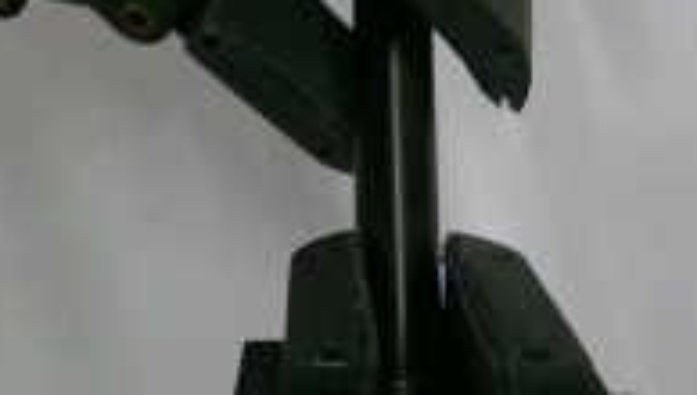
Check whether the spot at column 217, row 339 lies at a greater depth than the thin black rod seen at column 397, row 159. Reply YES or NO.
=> YES
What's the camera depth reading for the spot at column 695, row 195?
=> Estimated at 17.0cm.
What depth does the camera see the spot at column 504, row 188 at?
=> Estimated at 17.3cm.
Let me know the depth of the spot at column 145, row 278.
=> It's 17.4cm away.
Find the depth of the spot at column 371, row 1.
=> That's 9.4cm.
